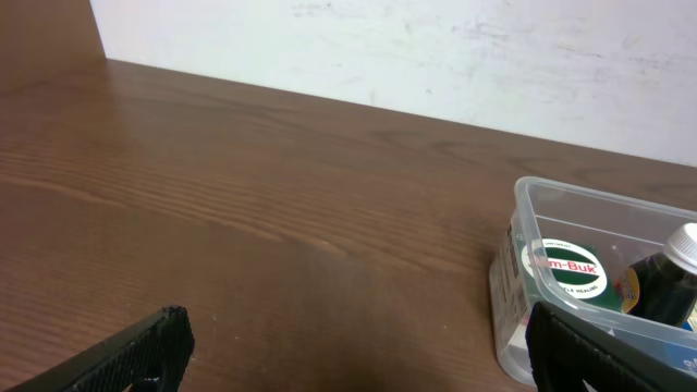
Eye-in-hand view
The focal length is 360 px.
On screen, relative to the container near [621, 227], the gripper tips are lower.
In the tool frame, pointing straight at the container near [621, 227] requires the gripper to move down.
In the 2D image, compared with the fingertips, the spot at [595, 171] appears higher.
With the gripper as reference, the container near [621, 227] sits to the right.
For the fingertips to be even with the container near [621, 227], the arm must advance 18.1 centimetres.
